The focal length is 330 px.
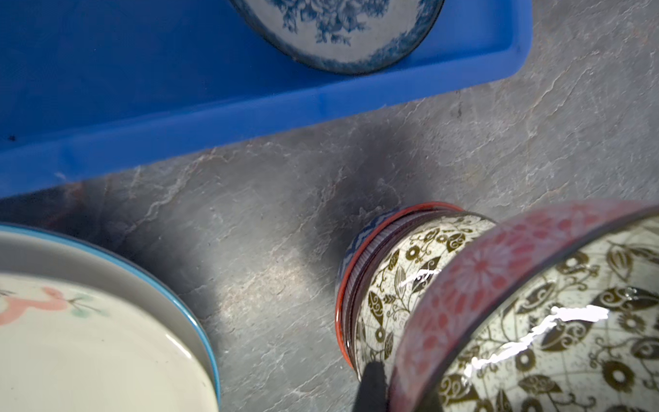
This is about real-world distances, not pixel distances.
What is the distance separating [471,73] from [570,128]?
0.758ft

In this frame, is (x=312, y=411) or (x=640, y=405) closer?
(x=640, y=405)

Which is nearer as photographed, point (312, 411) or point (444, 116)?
point (444, 116)

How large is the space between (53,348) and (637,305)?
0.250m

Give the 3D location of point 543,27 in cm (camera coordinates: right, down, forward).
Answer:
(18.5, -14.5, 25.1)

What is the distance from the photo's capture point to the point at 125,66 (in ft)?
0.608

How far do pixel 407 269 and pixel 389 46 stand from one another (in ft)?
0.353

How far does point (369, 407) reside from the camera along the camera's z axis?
7.5 centimetres

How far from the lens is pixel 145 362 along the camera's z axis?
0.185 metres

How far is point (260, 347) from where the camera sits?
24.7cm

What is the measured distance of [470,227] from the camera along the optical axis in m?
0.146

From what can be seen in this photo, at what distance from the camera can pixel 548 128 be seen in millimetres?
277

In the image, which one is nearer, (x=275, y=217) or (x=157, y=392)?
(x=157, y=392)

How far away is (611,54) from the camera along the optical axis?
10.99 inches

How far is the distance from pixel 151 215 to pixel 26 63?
82mm

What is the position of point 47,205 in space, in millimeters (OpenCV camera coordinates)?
(-139, -1, 197)

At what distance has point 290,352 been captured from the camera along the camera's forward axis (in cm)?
25.5

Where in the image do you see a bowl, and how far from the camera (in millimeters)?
[599, 337], 108 millimeters
